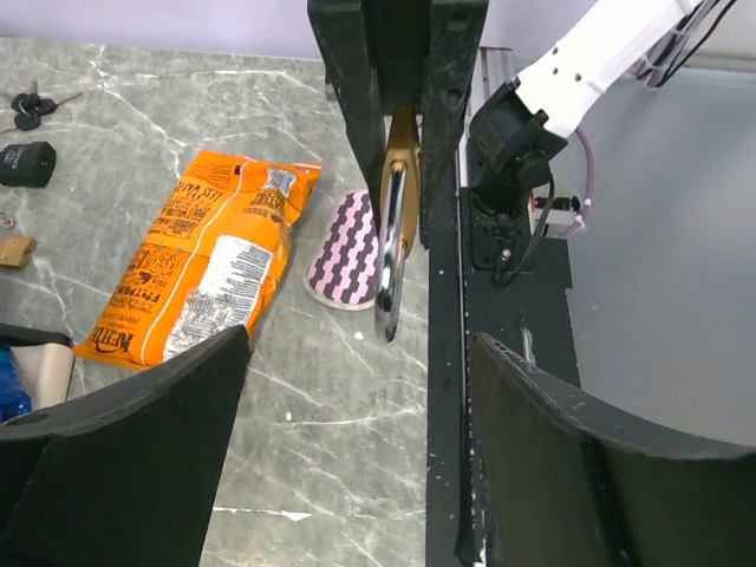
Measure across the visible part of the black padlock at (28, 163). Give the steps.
Real size ≈ 5.1 cm
Opposite edges: (28, 144), (28, 187)
Apparent size = 187 - 144 = 43 px
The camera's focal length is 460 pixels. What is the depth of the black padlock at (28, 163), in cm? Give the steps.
Distance = focal length · real size / apparent size = 460 · 5.1 / 43 = 54.6 cm
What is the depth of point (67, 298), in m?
0.489
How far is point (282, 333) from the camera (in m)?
0.482
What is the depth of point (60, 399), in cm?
43.2
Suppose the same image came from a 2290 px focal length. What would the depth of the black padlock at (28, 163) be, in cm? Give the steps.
Distance = focal length · real size / apparent size = 2290 · 5.1 / 43 = 271.6 cm
